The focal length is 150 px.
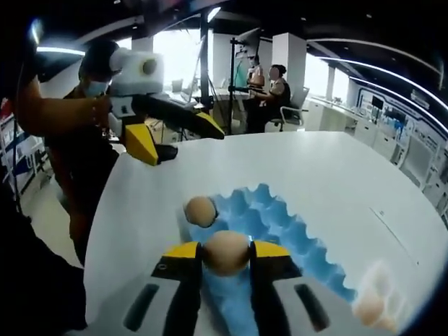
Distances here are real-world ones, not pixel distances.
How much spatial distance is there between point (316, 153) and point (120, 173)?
59.0 cm

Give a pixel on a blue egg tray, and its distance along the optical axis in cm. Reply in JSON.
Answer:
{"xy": [285, 218], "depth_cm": 19.9}

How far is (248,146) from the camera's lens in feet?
1.51

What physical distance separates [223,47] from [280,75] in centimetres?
272.1

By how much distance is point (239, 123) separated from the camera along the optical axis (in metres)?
2.19

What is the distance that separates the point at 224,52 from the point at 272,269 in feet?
15.57

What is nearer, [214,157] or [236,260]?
[236,260]

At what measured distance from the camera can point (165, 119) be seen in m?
0.20

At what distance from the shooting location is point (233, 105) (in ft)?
6.44

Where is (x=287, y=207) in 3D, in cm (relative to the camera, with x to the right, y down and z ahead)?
(11.5, 7.1, 24.9)

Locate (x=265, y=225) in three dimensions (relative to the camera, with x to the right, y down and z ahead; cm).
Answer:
(5.3, 7.4, 18.2)

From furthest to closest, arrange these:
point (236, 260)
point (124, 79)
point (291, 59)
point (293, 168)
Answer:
point (291, 59) → point (293, 168) → point (124, 79) → point (236, 260)

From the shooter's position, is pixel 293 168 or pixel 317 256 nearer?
pixel 317 256

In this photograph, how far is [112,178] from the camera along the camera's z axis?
0.31 metres

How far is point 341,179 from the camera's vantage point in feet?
1.05

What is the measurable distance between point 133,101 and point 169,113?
0.183 ft

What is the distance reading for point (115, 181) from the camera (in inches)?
11.75

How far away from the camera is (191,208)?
187mm
